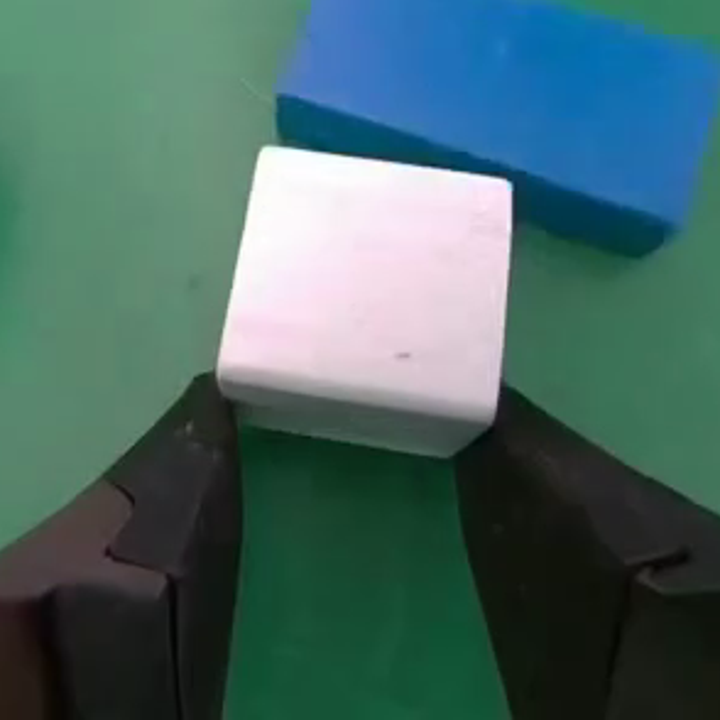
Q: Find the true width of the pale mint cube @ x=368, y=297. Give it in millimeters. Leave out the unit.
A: 31
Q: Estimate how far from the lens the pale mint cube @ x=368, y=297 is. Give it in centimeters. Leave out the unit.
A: 9.1
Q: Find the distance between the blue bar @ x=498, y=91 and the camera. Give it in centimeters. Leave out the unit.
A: 11.2
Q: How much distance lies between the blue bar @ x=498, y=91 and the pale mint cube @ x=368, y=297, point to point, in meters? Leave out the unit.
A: 0.042
